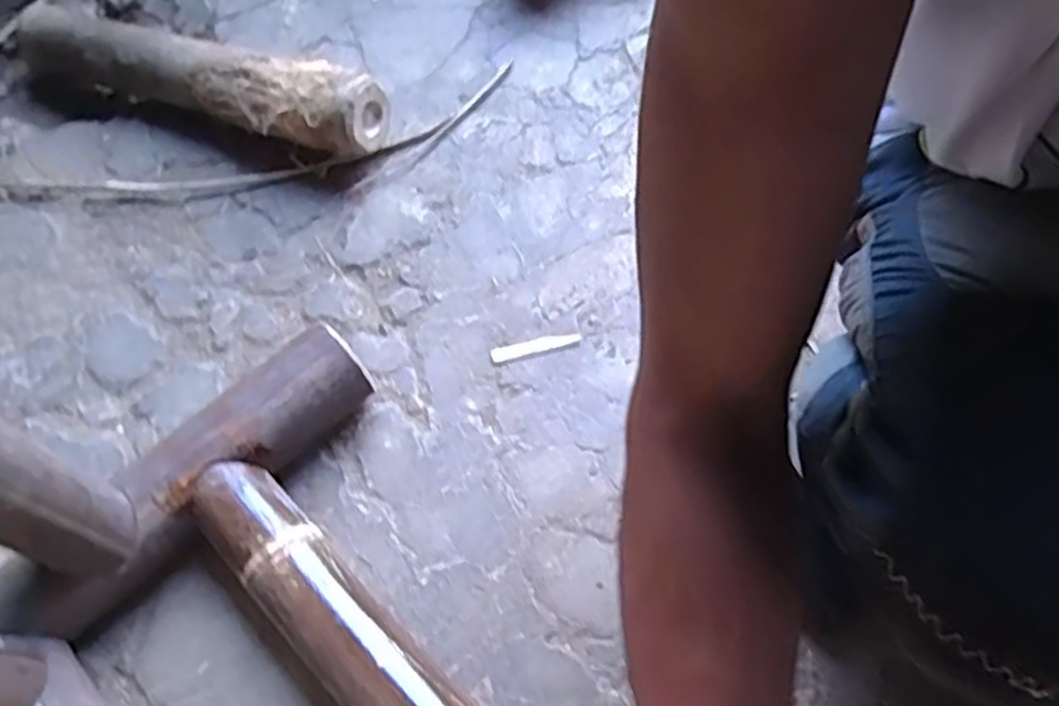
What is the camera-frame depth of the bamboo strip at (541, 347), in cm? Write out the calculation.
Opposite edges: (490, 358), (581, 336)
Real span across the line of sight: about 7.7 cm
Span in the image = sqrt((581 - 490)^2 + (358 - 336)^2) = 94 px
Focal length: about 820 px
Distance = focal length * real span / span in the image = 820 * 7.7 / 94 = 67.2 cm
